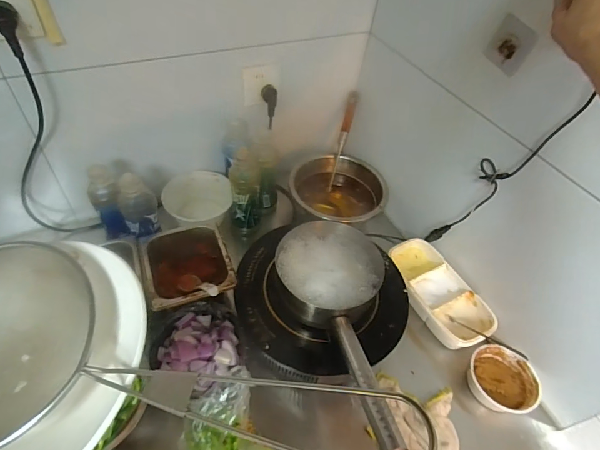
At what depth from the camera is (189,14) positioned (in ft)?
2.63

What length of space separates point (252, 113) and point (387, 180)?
35.7 centimetres

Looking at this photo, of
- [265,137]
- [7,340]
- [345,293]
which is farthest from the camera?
[265,137]

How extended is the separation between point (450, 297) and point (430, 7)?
548 mm

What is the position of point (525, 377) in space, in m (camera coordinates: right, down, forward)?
(0.407, 0.276, 0.701)

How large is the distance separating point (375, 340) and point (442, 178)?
35.0 cm

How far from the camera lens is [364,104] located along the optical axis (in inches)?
36.91

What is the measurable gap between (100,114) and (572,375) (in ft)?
3.26

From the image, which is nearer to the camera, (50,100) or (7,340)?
(7,340)

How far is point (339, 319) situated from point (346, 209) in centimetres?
41.0

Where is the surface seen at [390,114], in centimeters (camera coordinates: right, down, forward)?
(20.4, -25.1, 85.7)

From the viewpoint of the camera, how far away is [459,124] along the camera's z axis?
696 mm

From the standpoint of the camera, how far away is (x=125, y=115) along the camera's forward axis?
2.511ft

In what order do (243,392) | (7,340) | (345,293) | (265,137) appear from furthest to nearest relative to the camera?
(265,137) > (345,293) > (243,392) > (7,340)

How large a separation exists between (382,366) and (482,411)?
18.8 centimetres

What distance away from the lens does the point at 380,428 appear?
45.4 cm

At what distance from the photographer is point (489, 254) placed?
72.4cm

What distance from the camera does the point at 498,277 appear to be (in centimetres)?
72.6

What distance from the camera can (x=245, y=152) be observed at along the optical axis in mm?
763

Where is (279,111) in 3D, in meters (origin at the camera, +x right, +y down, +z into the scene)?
(-0.050, -0.264, 0.864)

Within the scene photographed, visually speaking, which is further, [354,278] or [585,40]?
[354,278]

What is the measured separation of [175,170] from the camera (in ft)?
2.92

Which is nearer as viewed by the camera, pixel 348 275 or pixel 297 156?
pixel 348 275
